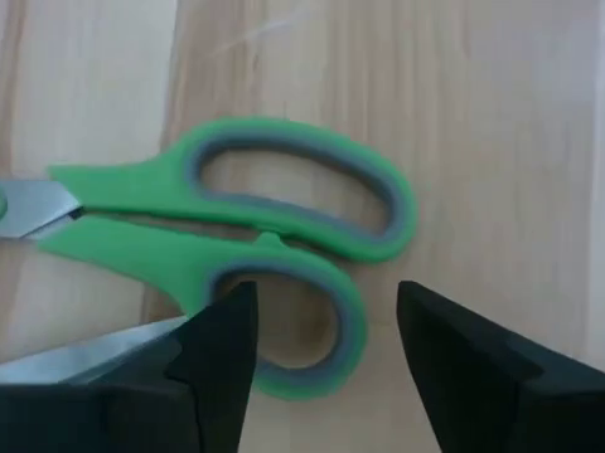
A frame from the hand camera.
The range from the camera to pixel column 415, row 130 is 13.2 centimeters.
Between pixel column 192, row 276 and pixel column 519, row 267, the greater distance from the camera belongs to pixel column 519, row 267.
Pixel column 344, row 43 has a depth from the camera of 13.0 centimeters.
